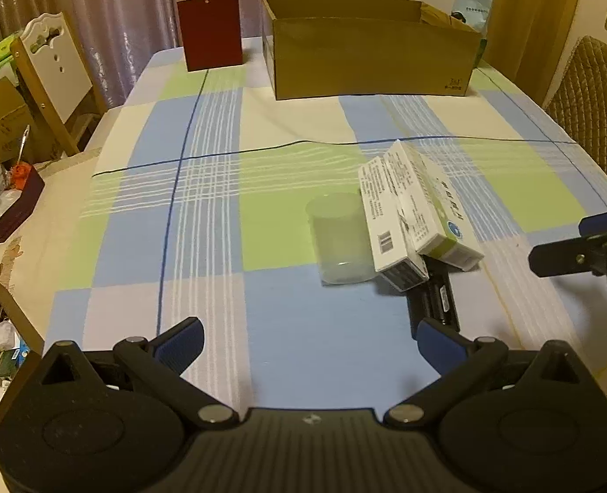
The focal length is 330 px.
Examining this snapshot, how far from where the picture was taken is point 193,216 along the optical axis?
1.006ft

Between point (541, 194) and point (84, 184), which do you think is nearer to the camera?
point (541, 194)

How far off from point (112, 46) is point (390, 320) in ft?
5.563

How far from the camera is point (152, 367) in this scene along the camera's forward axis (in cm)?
7.7

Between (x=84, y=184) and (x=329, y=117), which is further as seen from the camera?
(x=84, y=184)

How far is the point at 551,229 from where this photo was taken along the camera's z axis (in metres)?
0.299

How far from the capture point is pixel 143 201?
320mm

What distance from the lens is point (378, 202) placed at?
0.264m

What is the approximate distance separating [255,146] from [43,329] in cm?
57.0

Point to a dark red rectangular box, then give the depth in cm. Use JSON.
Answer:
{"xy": [212, 32], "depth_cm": 46.7}

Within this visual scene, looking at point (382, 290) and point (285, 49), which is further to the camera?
point (285, 49)

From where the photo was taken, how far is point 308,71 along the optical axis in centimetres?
41.4

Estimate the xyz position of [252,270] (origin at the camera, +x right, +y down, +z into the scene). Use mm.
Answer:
(-43, 20, 269)

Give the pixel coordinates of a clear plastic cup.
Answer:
[339,238]

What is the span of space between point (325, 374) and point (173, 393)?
0.165 m

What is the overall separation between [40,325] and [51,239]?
0.760ft

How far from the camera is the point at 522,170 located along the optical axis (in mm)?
363

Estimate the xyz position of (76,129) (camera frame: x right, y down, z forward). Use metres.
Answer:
(-0.926, -0.467, 1.026)

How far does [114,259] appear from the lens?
0.273m

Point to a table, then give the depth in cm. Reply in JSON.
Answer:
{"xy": [114, 207], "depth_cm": 31.5}

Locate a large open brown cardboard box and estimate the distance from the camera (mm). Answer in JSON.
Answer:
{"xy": [372, 59], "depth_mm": 410}
